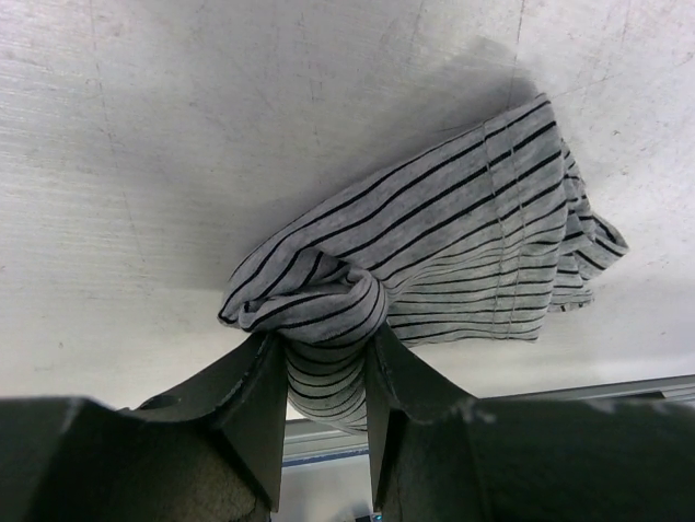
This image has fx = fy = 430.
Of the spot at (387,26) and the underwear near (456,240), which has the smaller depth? The spot at (387,26).
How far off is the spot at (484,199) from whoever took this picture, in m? Approximately 0.109 meters.
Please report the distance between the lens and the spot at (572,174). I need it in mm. Approximately 122 millimeters.
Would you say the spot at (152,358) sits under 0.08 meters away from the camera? No.
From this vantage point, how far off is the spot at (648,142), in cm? Approximately 13.5 centimeters.
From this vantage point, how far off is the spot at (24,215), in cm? Approximately 10.1 centimeters.
